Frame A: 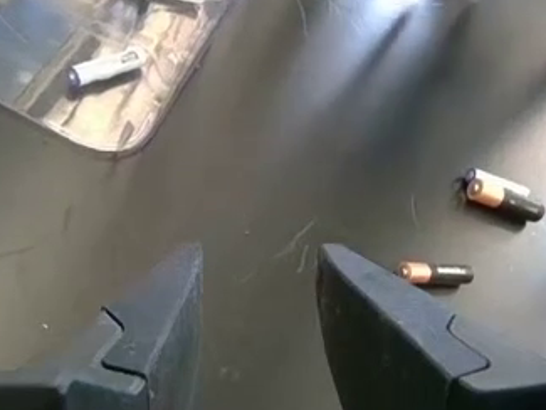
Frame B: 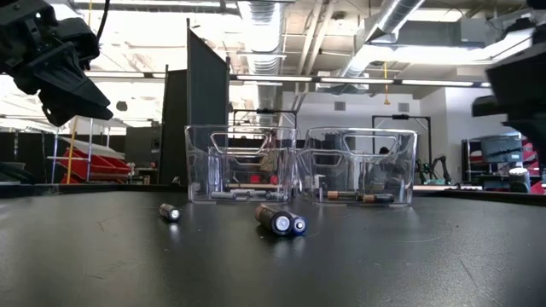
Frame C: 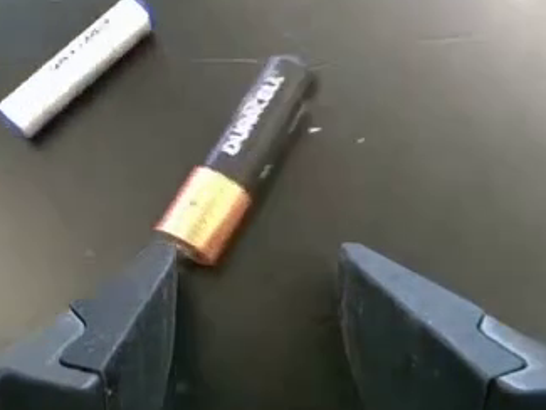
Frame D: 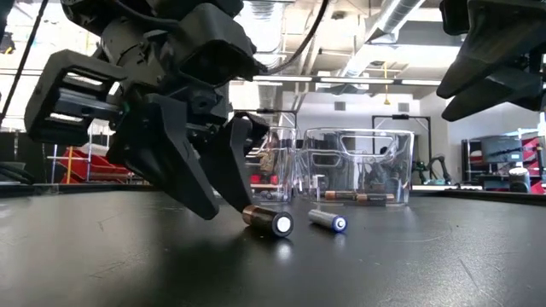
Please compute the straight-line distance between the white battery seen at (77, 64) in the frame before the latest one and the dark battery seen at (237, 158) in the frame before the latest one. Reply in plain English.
The direct distance between the white battery seen at (77, 64) in the frame before the latest one and the dark battery seen at (237, 158) in the frame before the latest one works out to 0.044m.

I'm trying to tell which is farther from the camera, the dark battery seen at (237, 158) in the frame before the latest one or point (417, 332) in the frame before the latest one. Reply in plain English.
Between the dark battery seen at (237, 158) in the frame before the latest one and point (417, 332) in the frame before the latest one, the object deeper in the scene is the dark battery seen at (237, 158) in the frame before the latest one.

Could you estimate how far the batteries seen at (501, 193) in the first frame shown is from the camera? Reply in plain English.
The camera sees the batteries seen at (501, 193) in the first frame shown at a depth of 0.339m.

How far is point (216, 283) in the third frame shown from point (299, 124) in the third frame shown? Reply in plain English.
The actual distance between point (216, 283) in the third frame shown and point (299, 124) in the third frame shown is close to 0.041m.

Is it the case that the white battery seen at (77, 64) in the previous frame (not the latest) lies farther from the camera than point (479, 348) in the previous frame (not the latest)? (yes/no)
Yes.

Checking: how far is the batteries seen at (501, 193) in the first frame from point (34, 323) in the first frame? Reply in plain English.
Point (34, 323) in the first frame lies at a distance from the batteries seen at (501, 193) in the first frame of about 0.271m.

